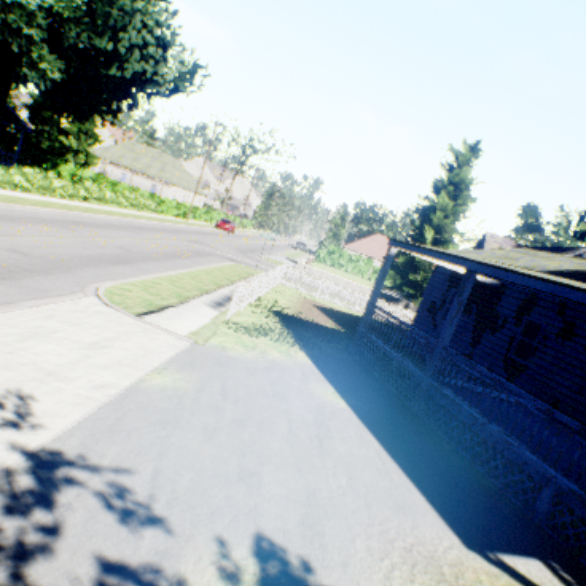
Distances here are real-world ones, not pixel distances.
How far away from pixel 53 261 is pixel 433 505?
1368cm

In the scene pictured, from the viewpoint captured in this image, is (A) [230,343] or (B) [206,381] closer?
(B) [206,381]

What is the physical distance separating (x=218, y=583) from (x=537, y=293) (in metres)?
15.9

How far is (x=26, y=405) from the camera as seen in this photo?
7211 millimetres

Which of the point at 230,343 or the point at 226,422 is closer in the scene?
the point at 226,422

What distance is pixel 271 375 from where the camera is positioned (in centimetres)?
1262

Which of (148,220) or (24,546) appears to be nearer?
(24,546)

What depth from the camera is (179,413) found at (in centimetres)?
866

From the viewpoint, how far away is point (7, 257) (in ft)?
49.7

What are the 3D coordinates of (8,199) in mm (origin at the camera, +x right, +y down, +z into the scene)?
(-13854, -4448, 26057)

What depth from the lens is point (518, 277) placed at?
11.5 m

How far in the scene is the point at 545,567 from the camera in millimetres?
7521

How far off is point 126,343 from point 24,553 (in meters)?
6.73

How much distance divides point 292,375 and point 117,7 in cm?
2680

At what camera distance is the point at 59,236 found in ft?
70.6

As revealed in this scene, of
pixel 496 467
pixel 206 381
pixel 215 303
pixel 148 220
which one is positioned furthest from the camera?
pixel 148 220

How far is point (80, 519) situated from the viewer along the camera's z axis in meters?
5.32

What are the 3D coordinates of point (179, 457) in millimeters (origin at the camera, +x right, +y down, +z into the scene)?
(-1600, 2368, 7213)

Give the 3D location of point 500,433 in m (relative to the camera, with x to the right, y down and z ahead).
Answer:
(4.43, 3.02, 10.45)

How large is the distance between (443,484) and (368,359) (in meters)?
8.06

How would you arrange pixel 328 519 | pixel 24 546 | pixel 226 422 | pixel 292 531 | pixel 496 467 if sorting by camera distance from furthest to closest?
pixel 496 467 → pixel 226 422 → pixel 328 519 → pixel 292 531 → pixel 24 546

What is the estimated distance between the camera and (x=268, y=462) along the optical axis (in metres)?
7.95

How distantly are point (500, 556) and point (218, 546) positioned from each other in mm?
4560
